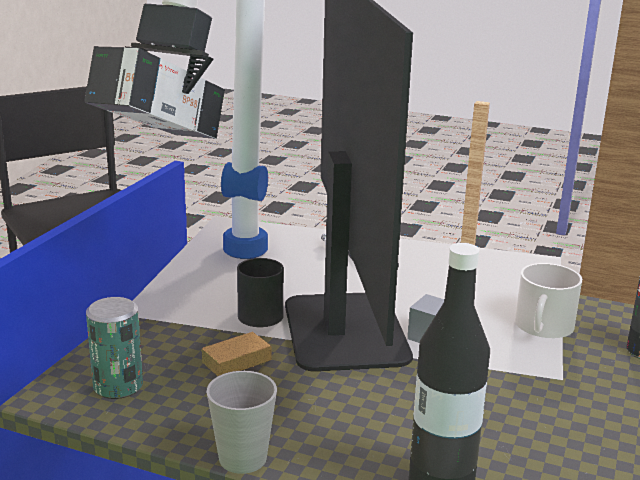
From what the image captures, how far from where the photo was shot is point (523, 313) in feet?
4.393

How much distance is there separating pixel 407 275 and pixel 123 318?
1.883 feet

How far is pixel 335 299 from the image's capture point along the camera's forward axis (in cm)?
127.6

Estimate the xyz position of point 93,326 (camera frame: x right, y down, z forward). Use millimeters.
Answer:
(-289, 110, 1111)

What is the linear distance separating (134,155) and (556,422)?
4.198 meters

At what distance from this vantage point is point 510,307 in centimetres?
141.6

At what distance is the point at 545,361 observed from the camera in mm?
1265

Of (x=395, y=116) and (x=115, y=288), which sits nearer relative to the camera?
(x=395, y=116)

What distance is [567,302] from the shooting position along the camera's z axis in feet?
4.286

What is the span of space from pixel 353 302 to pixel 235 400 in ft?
1.289

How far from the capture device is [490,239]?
4.030 meters

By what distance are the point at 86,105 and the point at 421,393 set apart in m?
2.390

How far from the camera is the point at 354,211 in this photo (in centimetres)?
119.4

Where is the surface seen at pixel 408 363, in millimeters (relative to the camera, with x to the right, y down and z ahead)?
(127, 177, 1245)

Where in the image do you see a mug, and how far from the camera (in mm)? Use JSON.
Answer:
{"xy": [547, 303], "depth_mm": 1306}

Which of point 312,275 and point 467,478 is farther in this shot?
point 312,275

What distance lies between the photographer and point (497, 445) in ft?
3.546

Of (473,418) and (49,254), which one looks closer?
(473,418)

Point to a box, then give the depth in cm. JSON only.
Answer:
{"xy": [236, 354], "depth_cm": 121.7}
